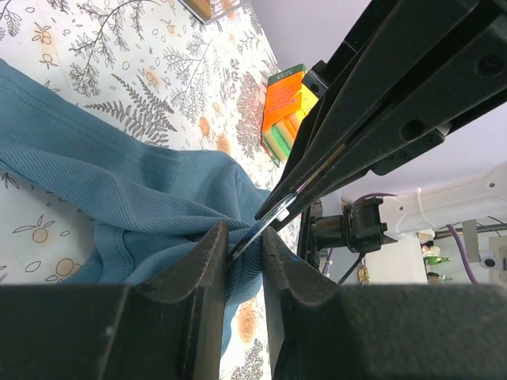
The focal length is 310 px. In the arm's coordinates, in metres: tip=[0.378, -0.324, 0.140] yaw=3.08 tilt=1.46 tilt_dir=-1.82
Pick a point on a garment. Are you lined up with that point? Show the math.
Garment: pixel (154, 199)
Going straight down, the gripper lands at: (108, 257)
Gap right in the image ~ 0.007 m
Gap up in the image ~ 0.037 m
Image right, in the arm's axes = (cos(yaw), sin(yaw)) = (cos(3.08), sin(3.08)) = (-0.998, 0.062)
Image up, in the arm's axes = (-sin(yaw), cos(yaw)) = (-0.062, -0.998)
Move = gap right * image right + gap up * image up = 0.007 * (-0.998, 0.062) + 0.037 * (-0.062, -0.998) = (-0.009, -0.036) m
New position = tip + move = (0.378, -0.324) + (-0.009, -0.036) = (0.369, -0.360) m
Length of the move = sqrt((-0.009)**2 + (-0.036)**2) = 0.037 m
Lined up (within 0.02 m)? 0.037 >= 0.02, so no
